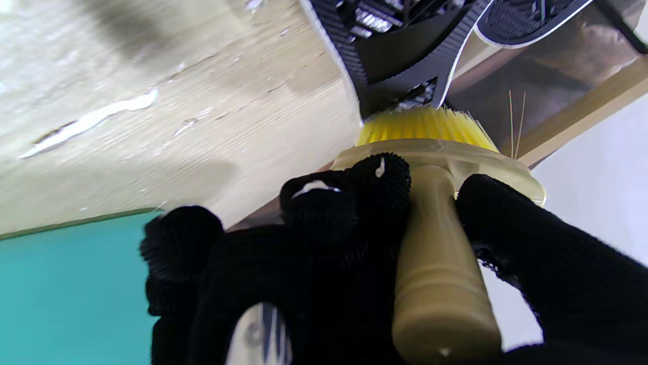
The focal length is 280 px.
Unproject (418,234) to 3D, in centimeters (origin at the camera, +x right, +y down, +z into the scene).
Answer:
(2.2, 1.4, 6.9)

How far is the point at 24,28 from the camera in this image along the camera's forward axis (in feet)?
0.254

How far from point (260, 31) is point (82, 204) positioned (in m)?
0.149

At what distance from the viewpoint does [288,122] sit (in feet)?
0.806

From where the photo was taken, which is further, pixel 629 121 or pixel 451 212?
pixel 629 121

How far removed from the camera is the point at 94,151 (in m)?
0.136

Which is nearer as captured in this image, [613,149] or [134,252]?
[134,252]

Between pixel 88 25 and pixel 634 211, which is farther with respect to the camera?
pixel 634 211

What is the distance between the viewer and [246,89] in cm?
16.7

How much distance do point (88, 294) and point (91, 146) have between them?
93 mm

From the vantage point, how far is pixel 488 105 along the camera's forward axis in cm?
49.6

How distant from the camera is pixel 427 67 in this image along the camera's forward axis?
13.2cm

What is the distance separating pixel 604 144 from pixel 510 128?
163 mm

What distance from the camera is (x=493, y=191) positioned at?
0.075 m

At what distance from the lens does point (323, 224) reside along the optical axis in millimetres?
62

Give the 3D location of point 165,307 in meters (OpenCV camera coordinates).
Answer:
(-0.043, 0.033, 0.071)

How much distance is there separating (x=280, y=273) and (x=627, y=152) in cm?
67.4

